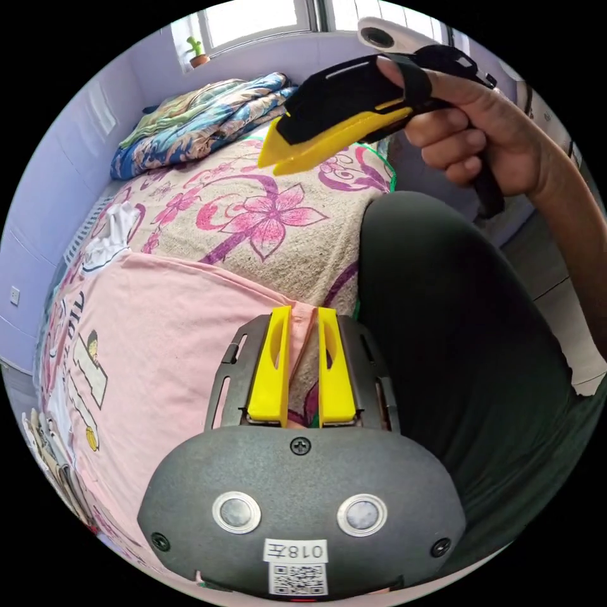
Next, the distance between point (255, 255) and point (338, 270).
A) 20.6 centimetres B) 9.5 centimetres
B
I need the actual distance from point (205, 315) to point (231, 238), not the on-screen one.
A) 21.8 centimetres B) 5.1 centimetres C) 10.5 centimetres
C
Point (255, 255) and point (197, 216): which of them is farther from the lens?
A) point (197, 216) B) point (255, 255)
A
